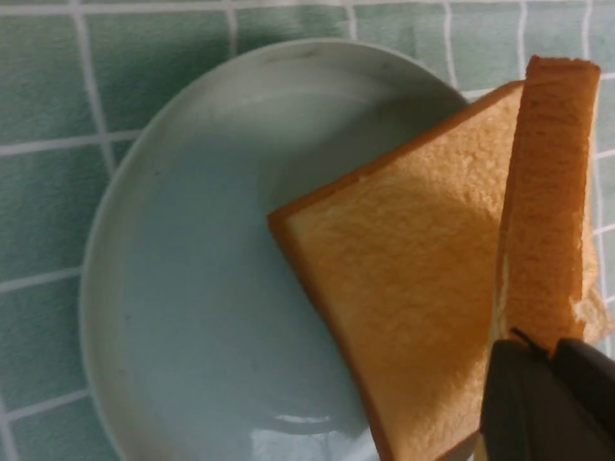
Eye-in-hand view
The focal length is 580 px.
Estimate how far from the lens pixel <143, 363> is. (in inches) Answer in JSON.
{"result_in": 7.1}
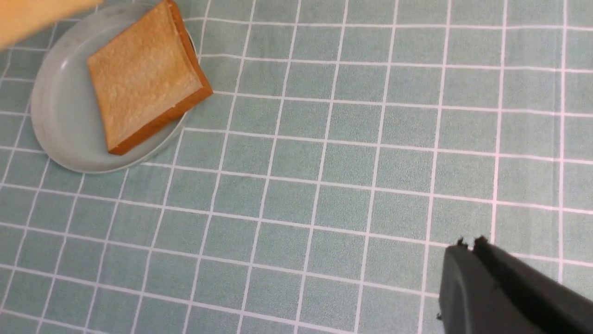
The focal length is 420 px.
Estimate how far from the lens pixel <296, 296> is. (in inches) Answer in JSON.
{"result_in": 14.7}
